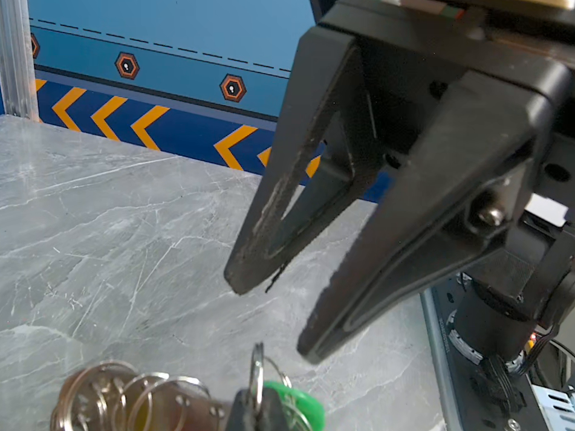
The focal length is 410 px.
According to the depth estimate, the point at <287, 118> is twelve centimetres from the camera.
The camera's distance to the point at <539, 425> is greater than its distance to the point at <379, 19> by twenty-six centimetres.
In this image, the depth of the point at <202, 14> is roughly sixty-three centimetres.
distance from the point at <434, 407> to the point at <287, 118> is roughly thirty-four centimetres
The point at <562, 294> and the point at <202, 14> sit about fifty-eight centimetres from each other.
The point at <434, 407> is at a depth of thirty-eight centimetres.
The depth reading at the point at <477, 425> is thirty-seven centimetres.
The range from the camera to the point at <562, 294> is thirty-five centimetres.
